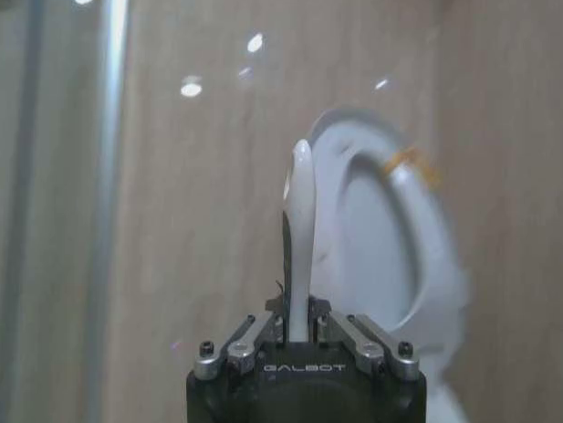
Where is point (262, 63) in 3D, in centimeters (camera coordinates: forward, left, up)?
(90.8, 6.1, 34.1)

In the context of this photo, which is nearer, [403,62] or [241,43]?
[241,43]

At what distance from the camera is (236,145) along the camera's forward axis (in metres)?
0.857

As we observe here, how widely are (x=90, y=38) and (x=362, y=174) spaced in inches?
26.66

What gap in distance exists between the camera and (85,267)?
65.6 cm

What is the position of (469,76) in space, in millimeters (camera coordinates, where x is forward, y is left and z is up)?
(965, -620, 335)

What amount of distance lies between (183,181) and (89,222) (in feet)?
0.741

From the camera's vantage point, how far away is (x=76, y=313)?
0.642m

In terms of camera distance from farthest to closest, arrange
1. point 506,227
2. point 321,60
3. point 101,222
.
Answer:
point 321,60, point 506,227, point 101,222

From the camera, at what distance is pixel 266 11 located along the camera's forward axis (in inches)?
36.40

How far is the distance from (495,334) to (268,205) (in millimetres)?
715

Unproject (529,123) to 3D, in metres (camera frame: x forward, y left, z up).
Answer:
(0.780, -0.665, 0.176)

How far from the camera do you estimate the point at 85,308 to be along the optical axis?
2.142 feet

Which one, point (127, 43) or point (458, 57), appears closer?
point (127, 43)

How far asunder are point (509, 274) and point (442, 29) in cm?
69.9

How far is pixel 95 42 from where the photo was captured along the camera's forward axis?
0.686m

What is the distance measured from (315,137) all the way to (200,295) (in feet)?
1.372

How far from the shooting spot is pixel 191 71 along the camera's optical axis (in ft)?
2.733

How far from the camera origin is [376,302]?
65.1cm

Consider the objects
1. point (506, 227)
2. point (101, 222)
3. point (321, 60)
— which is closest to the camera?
point (101, 222)

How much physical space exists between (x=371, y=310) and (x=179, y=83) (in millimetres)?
665

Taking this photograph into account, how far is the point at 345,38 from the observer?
3.328 ft

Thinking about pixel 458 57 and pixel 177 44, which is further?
pixel 458 57
